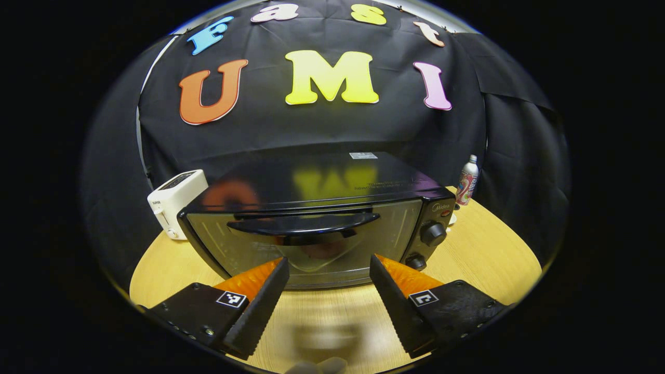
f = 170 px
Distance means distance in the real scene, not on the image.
the spot at pixel (364, 269) ↔ the spot at pixel (349, 198) distance ... 12.3 cm
the spot at pixel (364, 269) camera range ... 19.4 cm
depth to the spot at pixel (312, 141) ... 50.4 cm
